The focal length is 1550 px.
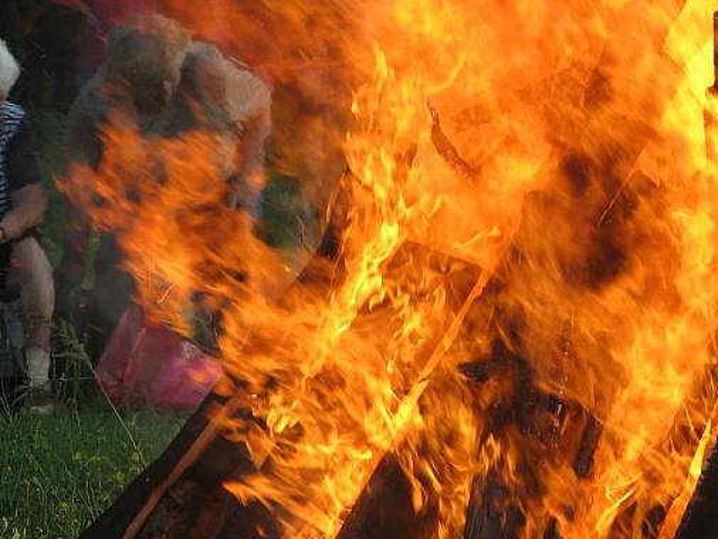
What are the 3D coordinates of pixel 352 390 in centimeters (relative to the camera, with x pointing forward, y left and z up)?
(330, 1, -26)

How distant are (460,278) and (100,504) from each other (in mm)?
2761

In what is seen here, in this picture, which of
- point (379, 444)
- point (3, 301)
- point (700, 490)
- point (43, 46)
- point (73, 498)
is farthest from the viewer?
point (43, 46)

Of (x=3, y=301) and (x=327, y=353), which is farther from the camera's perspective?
(x=3, y=301)

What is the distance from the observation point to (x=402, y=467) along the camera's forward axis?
3.03 m

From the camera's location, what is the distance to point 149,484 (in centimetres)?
336

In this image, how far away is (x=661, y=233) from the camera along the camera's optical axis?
3122 mm

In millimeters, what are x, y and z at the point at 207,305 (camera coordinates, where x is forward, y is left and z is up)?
(7955, 774, -185)

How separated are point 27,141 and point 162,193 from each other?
83cm

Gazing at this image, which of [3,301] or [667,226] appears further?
[3,301]

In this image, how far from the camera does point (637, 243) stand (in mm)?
3119

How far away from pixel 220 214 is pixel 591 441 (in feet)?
17.9

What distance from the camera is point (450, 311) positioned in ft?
10.8

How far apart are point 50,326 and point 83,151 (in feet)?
3.70

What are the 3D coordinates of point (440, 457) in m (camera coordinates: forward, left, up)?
(3.03, -0.16, -0.37)

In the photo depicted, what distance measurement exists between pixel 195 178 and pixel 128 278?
64cm

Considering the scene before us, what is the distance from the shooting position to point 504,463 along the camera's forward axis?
2913mm

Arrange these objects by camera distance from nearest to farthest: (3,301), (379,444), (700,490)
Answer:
1. (700,490)
2. (379,444)
3. (3,301)

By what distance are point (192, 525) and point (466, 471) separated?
674 mm

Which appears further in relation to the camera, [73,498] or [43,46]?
[43,46]

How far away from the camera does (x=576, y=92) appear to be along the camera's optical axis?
3.21m

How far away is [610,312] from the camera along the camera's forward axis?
309 cm

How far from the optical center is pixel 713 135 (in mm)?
3130
